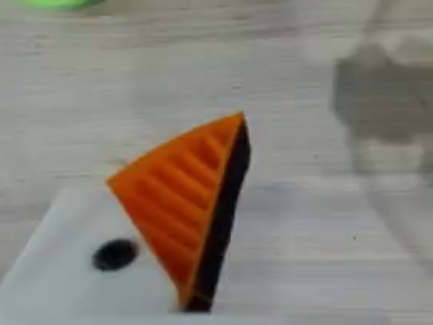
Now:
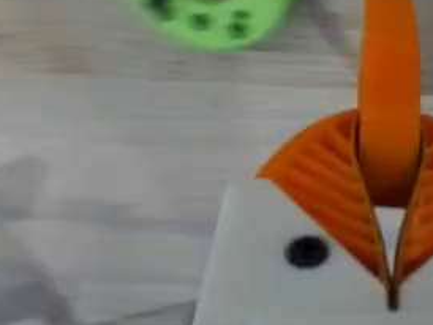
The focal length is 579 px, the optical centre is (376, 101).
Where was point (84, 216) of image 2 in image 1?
out of view
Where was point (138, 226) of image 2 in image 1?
[11, 216]
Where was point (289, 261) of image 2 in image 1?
on the gripper
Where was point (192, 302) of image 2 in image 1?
hidden
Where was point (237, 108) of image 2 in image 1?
[91, 74]
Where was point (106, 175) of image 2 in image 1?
out of view
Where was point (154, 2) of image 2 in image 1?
out of view
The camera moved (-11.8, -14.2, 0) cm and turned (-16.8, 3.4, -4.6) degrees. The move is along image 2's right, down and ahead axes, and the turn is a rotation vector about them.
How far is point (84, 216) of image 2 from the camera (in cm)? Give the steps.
Match in image 1: out of view, so can't triangulate
Depth ≈ 38.9 cm
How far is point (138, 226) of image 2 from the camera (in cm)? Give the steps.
Match in image 1: (11, 216)
Lens distortion: small
Without the rotation = (11, 216) rotated by (16.8, -3.4, 4.6) degrees = (-37, 14)
Shift in y = 14 − 226 = -212 px
Pixels from centre = 14 − 101 = -87 px
Depth = (focal length × move down − pixels from centre × move ahead) / shift = (579 × (-14.2) − (-87) × 0) / (-212) = (-8221.8 − 0) / (-212) = -8221.8 / (-212) = 38.8 cm
